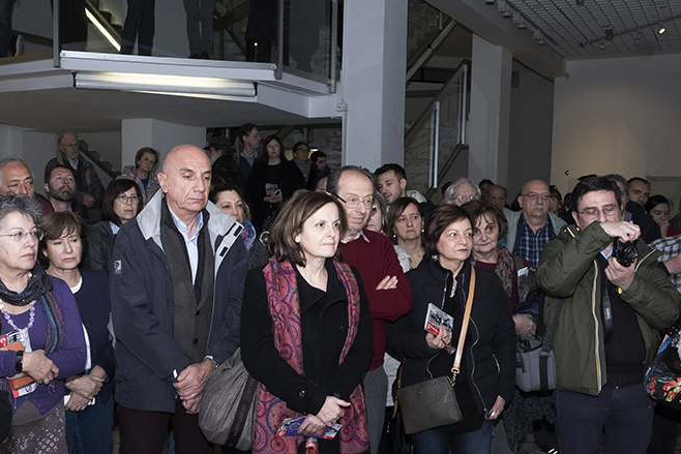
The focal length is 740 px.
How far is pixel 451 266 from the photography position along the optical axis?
3286 mm

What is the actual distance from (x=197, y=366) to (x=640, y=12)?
32.2 ft

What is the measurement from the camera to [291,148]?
10.6 m

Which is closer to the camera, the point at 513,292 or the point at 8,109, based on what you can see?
the point at 513,292

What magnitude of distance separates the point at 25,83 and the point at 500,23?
6.50 m

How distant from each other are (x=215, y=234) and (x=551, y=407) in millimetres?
2569

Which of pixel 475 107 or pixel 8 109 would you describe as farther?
pixel 475 107

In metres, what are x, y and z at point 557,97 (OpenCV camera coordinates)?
(3.97, -2.37, 14.21)

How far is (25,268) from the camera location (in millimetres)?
2596

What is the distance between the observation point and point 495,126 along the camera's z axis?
11422 millimetres

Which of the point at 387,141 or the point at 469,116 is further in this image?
the point at 469,116

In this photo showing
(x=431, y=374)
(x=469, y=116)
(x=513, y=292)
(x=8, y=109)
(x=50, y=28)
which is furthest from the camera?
(x=469, y=116)

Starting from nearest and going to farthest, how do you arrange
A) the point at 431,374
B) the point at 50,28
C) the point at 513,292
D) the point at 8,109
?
the point at 431,374 → the point at 513,292 → the point at 50,28 → the point at 8,109

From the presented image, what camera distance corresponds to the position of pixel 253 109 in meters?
8.74

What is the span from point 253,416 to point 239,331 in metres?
0.42

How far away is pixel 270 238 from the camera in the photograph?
8.76 ft

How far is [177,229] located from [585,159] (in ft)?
39.5

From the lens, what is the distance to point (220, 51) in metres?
7.91

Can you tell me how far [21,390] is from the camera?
2524mm

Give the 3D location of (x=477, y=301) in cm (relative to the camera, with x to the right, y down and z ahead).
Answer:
(58, 32, 320)

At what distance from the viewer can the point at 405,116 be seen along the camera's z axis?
9.35 meters

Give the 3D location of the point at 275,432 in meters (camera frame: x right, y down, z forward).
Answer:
(-0.22, 0.71, 2.54)

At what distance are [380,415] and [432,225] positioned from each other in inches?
34.8
